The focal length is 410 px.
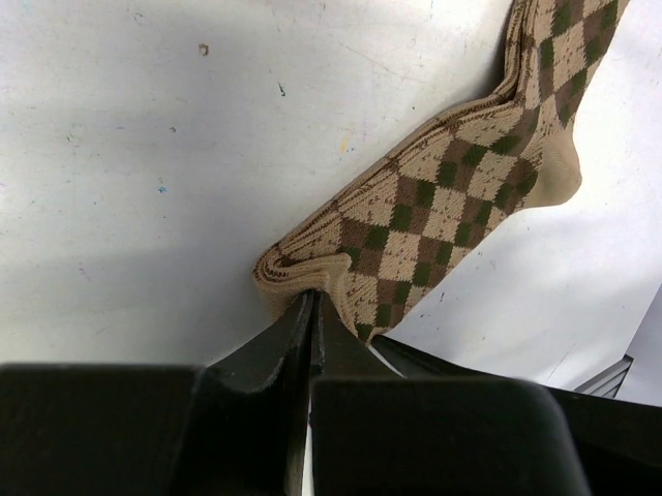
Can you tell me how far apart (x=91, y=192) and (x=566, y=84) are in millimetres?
207

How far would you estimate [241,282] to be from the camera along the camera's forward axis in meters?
0.15

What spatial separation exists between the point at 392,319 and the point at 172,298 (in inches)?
4.03

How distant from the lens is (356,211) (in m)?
0.16

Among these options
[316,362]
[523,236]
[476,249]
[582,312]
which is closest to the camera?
[316,362]

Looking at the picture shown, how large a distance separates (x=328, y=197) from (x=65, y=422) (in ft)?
0.42

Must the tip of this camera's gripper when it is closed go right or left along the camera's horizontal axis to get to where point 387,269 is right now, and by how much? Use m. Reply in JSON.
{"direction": "right", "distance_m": 0.031}

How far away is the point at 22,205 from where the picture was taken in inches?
3.91

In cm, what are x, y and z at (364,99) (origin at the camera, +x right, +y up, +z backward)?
(1.3, 5.4, -14.5)

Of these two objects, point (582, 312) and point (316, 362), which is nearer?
point (316, 362)

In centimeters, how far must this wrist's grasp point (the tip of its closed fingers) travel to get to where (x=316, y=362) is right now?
6.7

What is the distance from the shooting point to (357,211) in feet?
0.52

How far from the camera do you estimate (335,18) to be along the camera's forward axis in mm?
126

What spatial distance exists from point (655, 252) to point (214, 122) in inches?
19.83

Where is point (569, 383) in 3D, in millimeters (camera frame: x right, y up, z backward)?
(272, -151, -455)

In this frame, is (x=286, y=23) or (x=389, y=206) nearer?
(x=286, y=23)

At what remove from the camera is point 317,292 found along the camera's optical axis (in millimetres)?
138

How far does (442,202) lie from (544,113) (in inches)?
2.67

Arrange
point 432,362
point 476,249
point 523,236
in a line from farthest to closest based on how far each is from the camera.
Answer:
point 523,236 → point 476,249 → point 432,362

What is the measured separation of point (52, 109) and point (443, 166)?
5.42 inches

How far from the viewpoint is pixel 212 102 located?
0.379 ft

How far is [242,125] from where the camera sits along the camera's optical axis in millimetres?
123

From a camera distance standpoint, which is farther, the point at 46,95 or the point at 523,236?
the point at 523,236

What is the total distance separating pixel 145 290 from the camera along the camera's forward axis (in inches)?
4.98

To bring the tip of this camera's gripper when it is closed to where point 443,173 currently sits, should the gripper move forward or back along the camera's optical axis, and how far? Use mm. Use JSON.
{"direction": "forward", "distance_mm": 24}

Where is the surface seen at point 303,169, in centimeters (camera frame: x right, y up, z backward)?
(-0.9, 2.8, -14.2)

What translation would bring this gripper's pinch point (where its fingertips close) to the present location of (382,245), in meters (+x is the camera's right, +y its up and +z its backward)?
(0.028, 0.020, -0.022)
